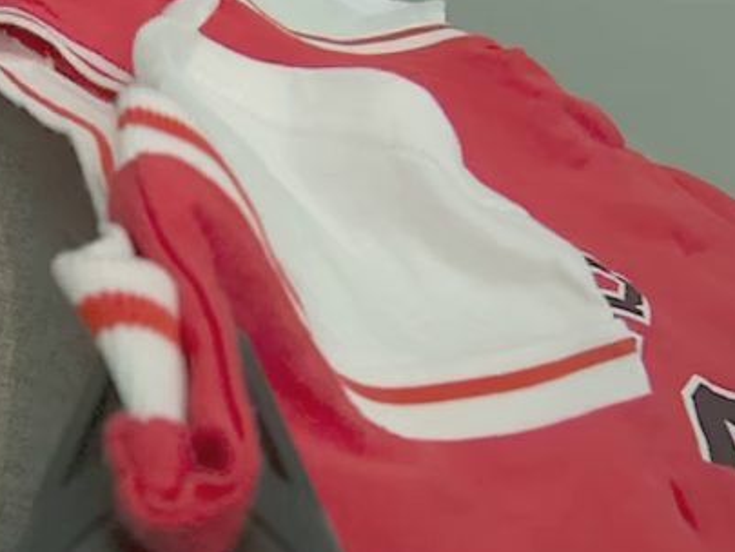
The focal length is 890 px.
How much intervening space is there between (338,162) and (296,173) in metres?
0.011

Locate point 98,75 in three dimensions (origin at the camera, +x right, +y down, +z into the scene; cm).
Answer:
(-6.1, -4.7, 19.9)

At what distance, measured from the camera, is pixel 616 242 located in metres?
0.314

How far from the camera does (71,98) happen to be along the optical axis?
189 mm

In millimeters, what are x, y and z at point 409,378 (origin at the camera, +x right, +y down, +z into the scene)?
(8, 20, 180)

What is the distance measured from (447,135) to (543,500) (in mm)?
92

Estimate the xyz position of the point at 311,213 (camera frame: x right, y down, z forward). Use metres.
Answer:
(-0.012, -0.013, 0.193)

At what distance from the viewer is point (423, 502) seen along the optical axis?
149 mm

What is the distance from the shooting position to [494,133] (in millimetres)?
315

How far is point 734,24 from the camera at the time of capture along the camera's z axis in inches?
30.43

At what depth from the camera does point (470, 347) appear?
0.641 feet

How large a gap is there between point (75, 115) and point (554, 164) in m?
0.188

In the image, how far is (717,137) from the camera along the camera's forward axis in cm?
85.7

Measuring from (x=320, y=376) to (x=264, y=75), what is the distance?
108mm

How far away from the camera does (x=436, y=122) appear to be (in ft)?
0.740

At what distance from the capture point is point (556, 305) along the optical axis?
0.215 m
